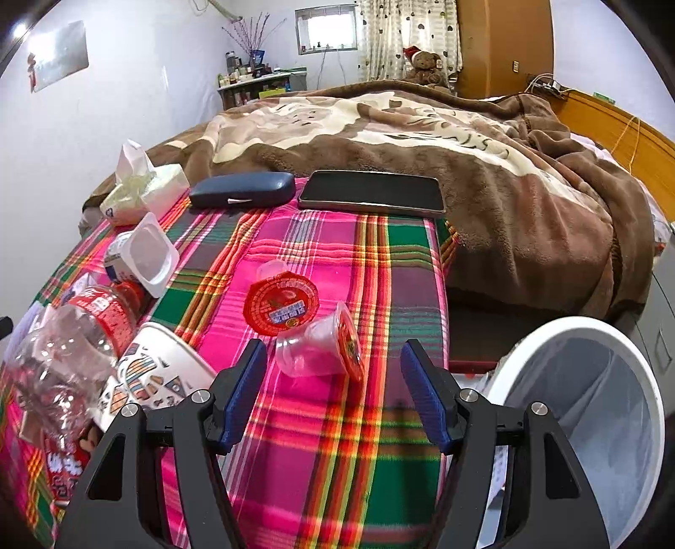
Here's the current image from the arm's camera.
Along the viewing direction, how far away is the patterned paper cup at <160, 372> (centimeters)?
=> 11.9 cm
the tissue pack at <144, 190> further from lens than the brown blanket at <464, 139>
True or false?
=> False
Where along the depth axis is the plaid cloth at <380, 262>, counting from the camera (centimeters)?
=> 20.3 cm
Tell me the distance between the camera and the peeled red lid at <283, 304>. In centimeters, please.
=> 15.1 cm
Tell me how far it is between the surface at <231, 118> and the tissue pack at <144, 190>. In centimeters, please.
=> 81.4 cm
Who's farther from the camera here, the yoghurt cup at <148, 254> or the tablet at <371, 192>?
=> The tablet
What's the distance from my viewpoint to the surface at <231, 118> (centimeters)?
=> 86.4 cm
